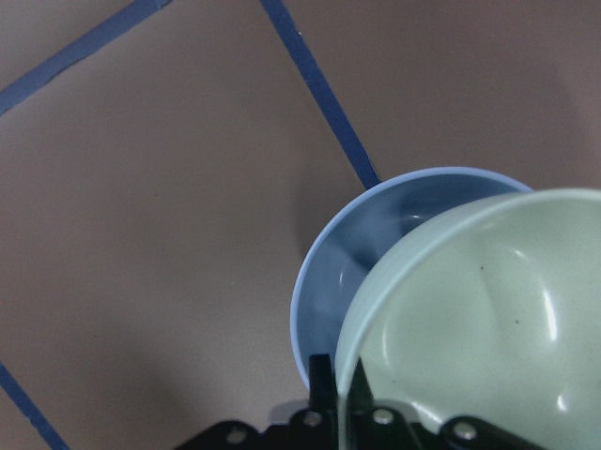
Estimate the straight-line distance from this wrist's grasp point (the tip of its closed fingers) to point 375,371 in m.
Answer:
0.031

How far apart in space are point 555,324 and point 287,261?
0.433 ft

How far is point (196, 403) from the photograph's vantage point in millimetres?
261

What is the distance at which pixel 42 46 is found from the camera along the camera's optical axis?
22.2 cm

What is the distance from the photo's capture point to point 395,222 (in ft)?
0.764

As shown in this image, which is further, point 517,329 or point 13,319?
point 13,319

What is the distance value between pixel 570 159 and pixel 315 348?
0.172 meters

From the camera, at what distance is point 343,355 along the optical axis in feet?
0.480

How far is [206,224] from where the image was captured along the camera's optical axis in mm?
241

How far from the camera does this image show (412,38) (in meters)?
0.225

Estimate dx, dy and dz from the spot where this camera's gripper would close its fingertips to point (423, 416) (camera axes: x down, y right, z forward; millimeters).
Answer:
(27, 42, 31)

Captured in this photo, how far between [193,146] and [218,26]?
6.2 cm

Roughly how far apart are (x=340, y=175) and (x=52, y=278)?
0.562 ft

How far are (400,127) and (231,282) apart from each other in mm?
126

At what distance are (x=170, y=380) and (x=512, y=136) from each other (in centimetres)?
23.7

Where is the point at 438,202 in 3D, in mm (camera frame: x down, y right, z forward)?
(-12, 71, 230)

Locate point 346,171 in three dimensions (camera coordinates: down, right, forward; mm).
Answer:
(-29, 24, 237)

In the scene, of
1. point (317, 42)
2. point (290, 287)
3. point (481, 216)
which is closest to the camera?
point (481, 216)

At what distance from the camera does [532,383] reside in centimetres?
18.2

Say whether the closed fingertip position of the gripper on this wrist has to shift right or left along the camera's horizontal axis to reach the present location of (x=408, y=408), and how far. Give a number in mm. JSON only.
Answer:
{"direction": "right", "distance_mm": 35}

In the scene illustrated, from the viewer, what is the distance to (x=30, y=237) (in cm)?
24.1

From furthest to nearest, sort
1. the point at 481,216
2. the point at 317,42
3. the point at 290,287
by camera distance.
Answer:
the point at 290,287
the point at 317,42
the point at 481,216

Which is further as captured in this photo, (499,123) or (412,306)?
(499,123)

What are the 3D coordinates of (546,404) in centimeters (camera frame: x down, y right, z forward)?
(7.4, 10.0, 17.9)

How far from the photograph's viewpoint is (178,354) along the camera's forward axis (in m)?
0.255

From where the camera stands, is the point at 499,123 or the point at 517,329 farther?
the point at 499,123

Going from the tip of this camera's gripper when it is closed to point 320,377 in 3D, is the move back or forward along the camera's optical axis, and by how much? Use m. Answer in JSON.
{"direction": "back", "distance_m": 0.021}
